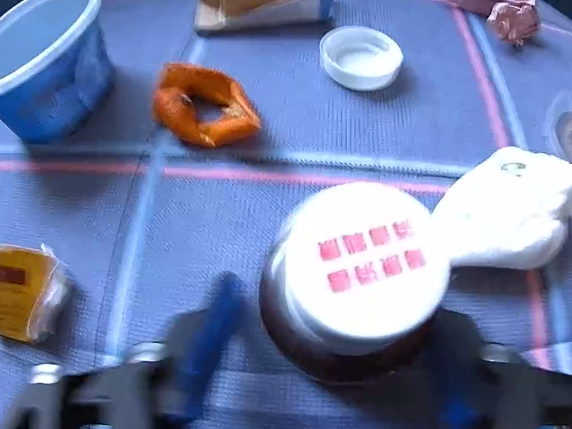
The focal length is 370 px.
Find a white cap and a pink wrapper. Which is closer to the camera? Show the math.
White cap: pixel (366, 269), depth ~ 6.0 cm
Pink wrapper: pixel (508, 9), depth ~ 19.9 cm
Depths: 6.0 < 19.9
Closer: white cap
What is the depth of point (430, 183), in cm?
15.2
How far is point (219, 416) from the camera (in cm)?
10.3
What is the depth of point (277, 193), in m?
0.146
